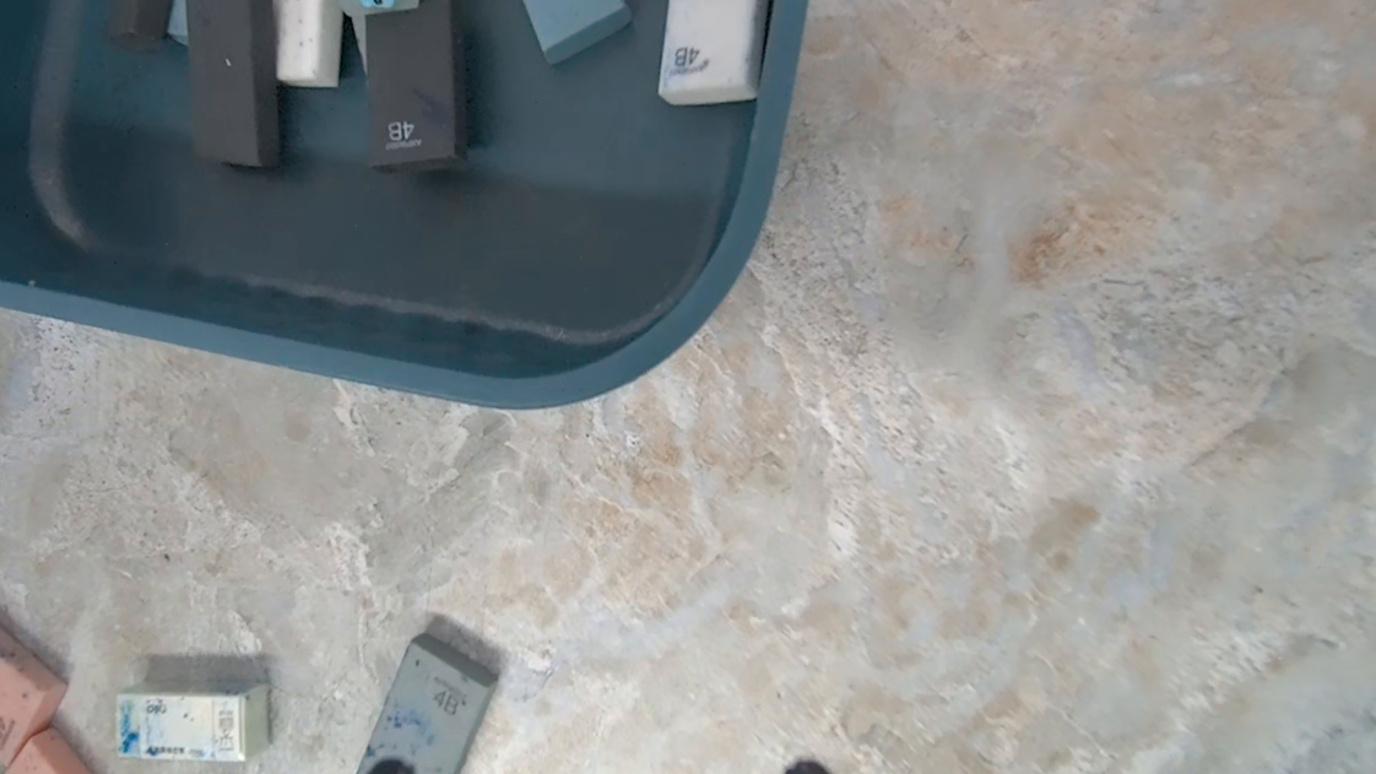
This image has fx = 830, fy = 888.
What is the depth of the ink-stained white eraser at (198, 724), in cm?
24.2
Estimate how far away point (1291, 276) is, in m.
0.19
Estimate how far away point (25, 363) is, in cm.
26.4
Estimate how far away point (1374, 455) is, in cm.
18.3
